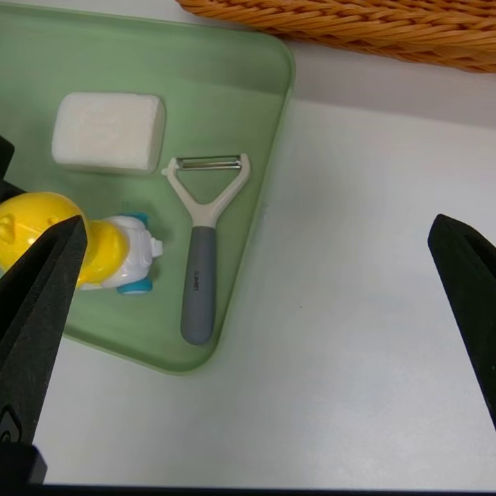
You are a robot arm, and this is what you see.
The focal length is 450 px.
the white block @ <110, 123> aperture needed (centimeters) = 6.1
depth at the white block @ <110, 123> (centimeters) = 34.8
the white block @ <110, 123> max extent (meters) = 0.088
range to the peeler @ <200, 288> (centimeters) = 32.2
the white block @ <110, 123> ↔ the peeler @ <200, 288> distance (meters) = 0.146
